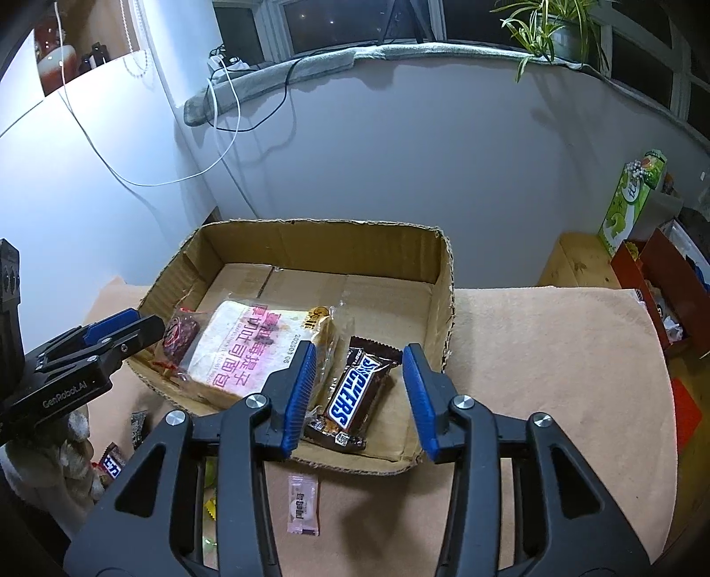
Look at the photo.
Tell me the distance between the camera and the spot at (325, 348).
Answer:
Approximately 0.186 m
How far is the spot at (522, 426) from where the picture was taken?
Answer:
Approximately 0.067 m
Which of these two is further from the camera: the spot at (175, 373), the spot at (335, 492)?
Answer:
The spot at (175, 373)
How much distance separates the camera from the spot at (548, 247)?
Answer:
Approximately 0.636 m
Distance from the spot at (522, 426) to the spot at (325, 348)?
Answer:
Approximately 0.140 m
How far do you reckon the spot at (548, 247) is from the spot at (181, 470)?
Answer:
Approximately 0.846 m
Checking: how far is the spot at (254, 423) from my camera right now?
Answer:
Approximately 0.070 m
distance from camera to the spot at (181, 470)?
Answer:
Approximately 0.047 m
